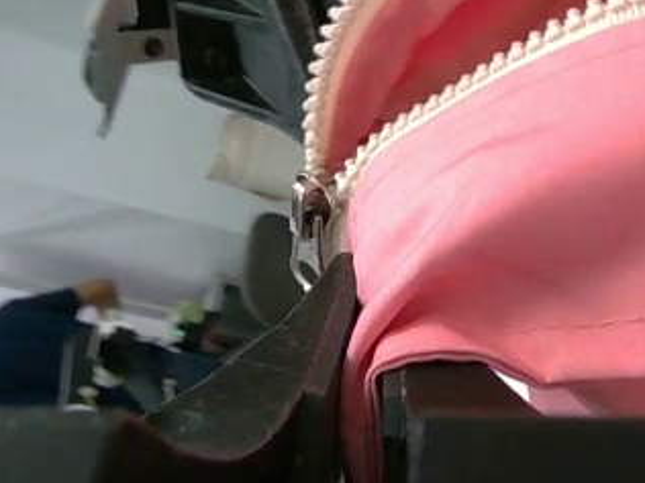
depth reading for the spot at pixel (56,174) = 2.772 meters
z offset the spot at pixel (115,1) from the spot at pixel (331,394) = 0.754 meters
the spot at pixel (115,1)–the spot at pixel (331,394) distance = 0.829 meters
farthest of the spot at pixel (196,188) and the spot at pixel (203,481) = the spot at pixel (196,188)
